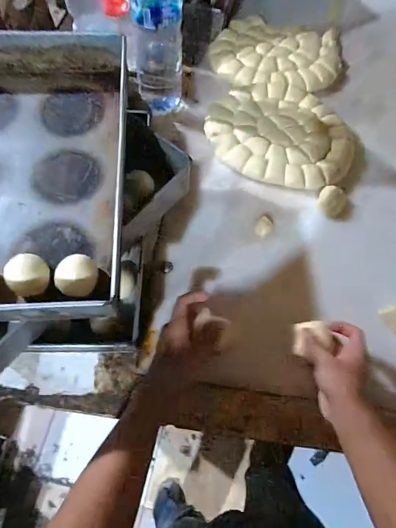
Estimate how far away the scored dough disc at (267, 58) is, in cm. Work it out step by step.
Edge pixels: (208, 48), (343, 62)
True size ≈ 29.6 cm
Size in pixels = √((343 − 208)² + (62 − 48)²) = 136 px
Focal length ≈ 360 px
Depth = focal length × true size / size in pixels = 360 × 29.6 / 136 = 78.4 cm
